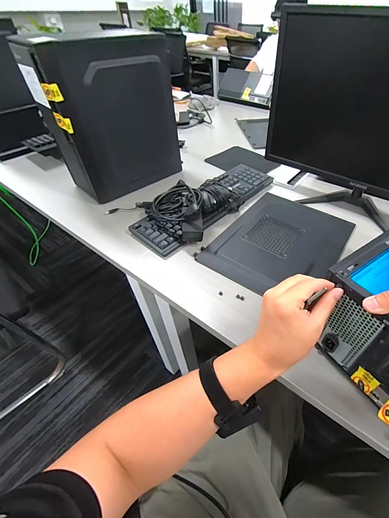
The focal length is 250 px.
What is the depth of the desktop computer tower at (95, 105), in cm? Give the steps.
Endpoints: (101, 31), (101, 204)
Real size ≈ 47.2 cm
Size in pixels = 204 − 31 = 173 px
Distance from the camera = focal length × real size ÷ size in pixels = 250 × 47.2 ÷ 173 = 68.2 cm
